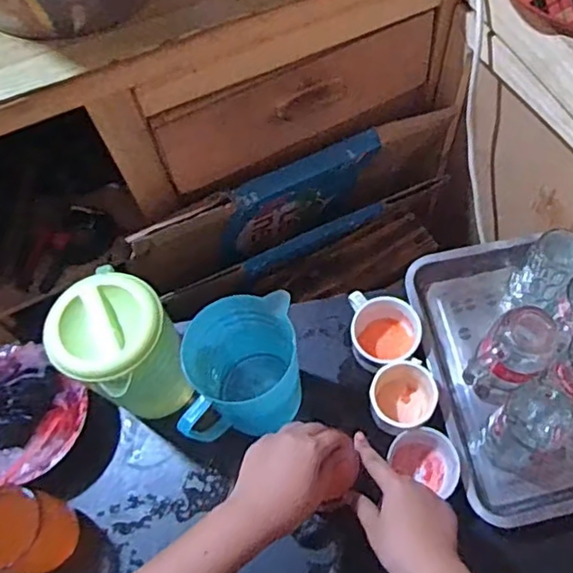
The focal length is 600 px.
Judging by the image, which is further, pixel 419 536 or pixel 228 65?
pixel 228 65

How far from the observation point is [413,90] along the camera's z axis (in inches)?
34.78

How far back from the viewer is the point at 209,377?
665mm

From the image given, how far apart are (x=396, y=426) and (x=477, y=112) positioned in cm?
48.0

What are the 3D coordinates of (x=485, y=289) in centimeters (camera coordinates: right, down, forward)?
(28.0, 0.4, 80.6)

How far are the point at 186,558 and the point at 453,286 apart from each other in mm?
492

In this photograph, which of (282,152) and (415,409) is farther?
(282,152)

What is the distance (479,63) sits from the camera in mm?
784

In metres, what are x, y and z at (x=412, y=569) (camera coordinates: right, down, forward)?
(0.110, 0.242, 0.517)

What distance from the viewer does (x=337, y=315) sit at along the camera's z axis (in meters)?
0.796

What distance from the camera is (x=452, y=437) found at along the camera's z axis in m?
0.696

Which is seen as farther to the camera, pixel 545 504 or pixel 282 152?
pixel 282 152

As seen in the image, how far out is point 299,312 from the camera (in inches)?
31.60

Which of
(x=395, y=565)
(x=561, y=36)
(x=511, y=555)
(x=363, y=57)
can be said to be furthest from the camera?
(x=363, y=57)

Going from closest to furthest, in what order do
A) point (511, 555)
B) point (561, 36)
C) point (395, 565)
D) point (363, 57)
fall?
point (395, 565) → point (561, 36) → point (511, 555) → point (363, 57)

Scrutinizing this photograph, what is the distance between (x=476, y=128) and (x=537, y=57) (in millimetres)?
198

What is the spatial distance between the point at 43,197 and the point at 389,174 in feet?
1.768

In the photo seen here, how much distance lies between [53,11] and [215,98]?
0.616ft

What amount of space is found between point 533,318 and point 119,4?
0.574 m

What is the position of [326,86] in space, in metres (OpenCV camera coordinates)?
(0.055, -0.268, 0.781)

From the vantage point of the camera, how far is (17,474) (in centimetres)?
71.9

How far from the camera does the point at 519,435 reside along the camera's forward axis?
2.346 ft

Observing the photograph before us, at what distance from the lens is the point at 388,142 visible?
89.5 cm
